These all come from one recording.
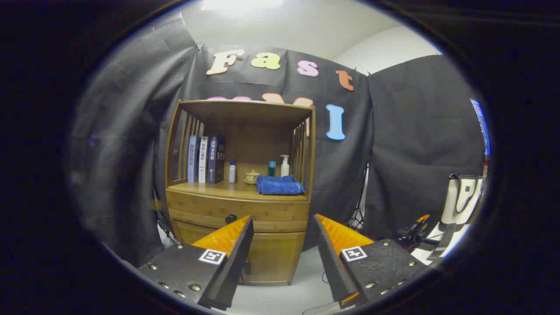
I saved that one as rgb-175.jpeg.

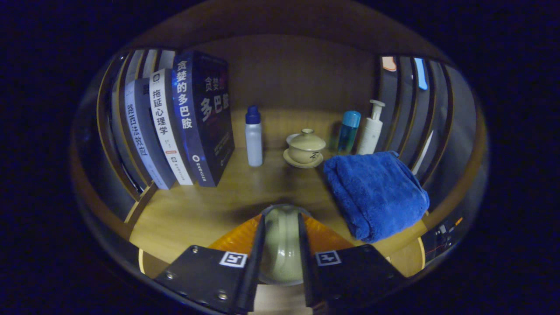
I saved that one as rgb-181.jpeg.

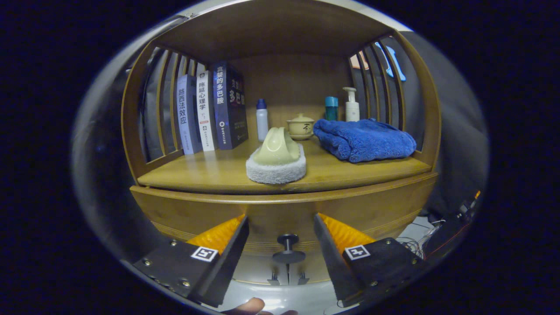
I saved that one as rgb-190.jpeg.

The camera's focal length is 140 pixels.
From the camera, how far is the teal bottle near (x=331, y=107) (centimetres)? About 37.0 cm
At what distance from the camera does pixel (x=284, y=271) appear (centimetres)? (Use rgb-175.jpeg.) About 50.1 cm
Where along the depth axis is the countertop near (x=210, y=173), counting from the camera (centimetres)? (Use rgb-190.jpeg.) About 19.4 cm
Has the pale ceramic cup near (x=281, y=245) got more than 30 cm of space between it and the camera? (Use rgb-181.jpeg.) No
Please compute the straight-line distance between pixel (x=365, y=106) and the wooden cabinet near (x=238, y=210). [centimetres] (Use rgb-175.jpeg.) About 127.7 cm
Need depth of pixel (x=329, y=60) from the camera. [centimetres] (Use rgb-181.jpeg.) About 24.6 cm
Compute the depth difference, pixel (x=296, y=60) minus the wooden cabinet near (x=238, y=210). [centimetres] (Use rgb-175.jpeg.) About 44.3 cm
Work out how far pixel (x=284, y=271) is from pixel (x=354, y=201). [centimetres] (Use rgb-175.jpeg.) About 88.4 cm
